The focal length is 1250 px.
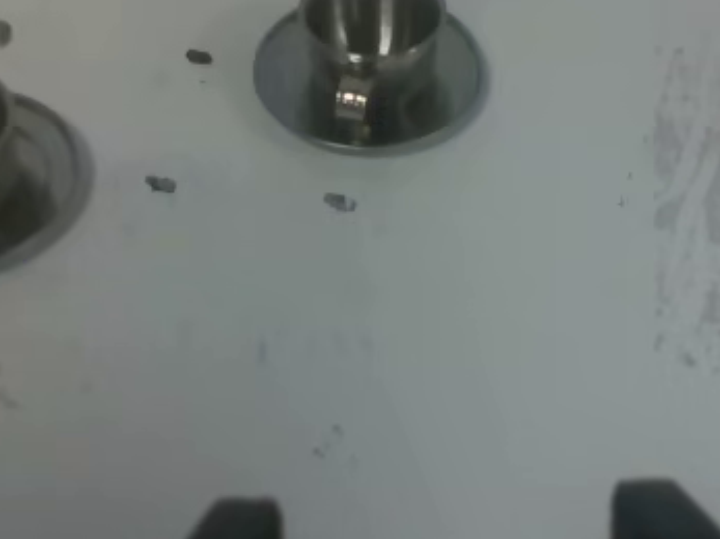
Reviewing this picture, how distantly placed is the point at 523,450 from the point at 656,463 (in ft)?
0.141

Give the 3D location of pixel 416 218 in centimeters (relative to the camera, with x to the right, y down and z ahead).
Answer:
(2.1, -1.9, 47.5)

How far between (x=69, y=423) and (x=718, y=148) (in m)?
0.271

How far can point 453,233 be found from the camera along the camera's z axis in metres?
0.470

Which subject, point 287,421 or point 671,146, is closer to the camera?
point 287,421

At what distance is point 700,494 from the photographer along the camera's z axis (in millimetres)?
402

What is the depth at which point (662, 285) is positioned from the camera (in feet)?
1.489

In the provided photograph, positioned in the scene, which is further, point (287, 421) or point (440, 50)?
point (440, 50)

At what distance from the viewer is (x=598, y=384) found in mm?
428

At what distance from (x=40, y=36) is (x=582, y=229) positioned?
24.7 cm

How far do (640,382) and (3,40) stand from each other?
30.5 centimetres

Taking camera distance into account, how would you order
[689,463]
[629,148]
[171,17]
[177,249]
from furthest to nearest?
[171,17], [629,148], [177,249], [689,463]

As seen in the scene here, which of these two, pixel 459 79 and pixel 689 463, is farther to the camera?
pixel 459 79

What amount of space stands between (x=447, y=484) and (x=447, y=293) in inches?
3.05

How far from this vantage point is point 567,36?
21.27 inches

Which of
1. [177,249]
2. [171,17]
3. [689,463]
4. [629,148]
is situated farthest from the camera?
[171,17]

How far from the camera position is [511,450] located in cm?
41.2

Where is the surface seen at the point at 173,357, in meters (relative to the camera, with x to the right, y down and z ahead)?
(-0.065, 0.031, 0.436)

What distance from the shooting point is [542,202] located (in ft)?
1.573

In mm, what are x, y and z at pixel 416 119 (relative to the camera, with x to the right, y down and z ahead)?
(22, -60, 495)

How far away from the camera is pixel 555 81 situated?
522mm

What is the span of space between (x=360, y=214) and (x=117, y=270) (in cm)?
9.3

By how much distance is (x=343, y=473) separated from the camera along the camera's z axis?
1.336 ft
